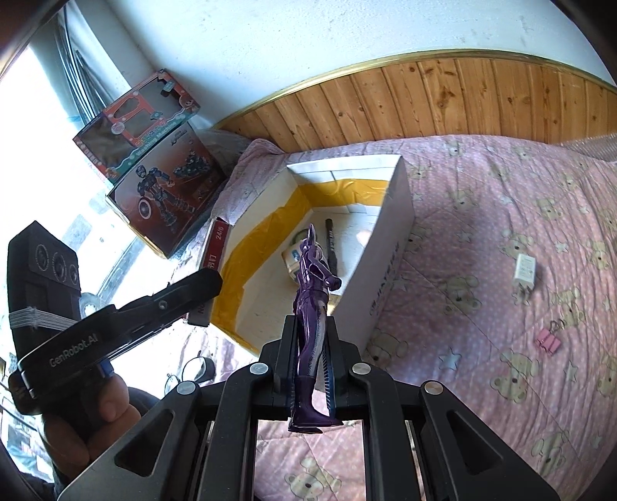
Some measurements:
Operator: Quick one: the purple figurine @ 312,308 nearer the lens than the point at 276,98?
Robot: yes
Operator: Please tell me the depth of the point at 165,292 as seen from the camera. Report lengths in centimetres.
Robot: 11.4 cm
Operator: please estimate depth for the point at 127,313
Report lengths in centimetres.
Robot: 8.5 cm
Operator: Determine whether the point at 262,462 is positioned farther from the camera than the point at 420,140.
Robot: no
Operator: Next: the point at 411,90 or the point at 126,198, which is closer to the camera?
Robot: the point at 411,90
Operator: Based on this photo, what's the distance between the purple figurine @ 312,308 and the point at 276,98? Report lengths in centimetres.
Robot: 73.9 cm
